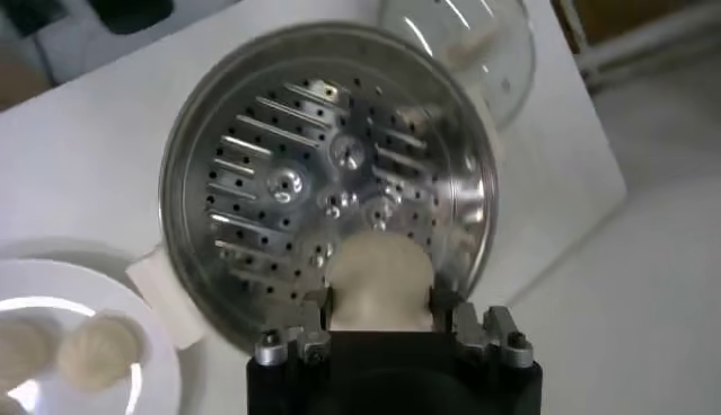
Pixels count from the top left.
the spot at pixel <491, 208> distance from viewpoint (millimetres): 355
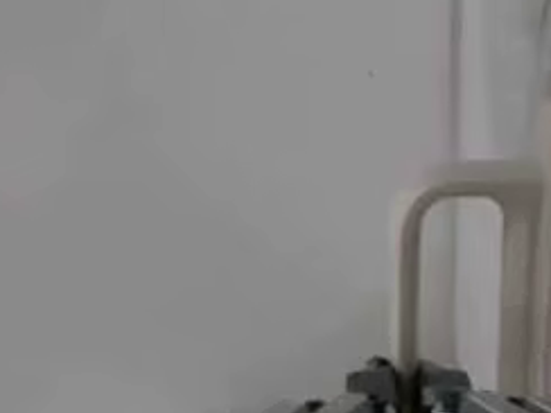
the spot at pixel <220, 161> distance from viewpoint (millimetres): 618
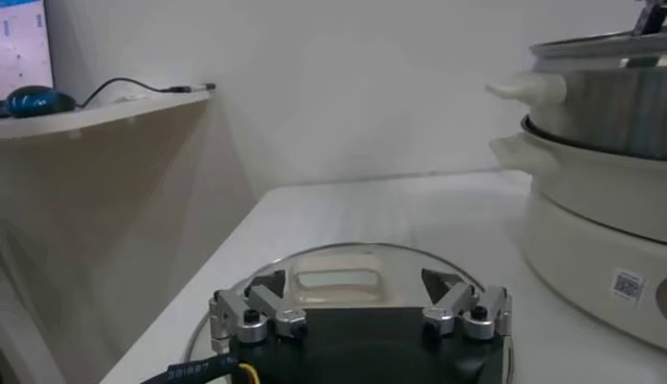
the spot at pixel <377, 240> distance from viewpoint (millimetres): 456
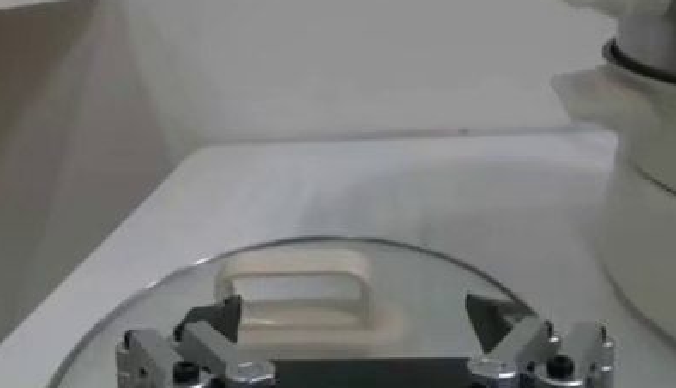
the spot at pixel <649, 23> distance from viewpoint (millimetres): 283
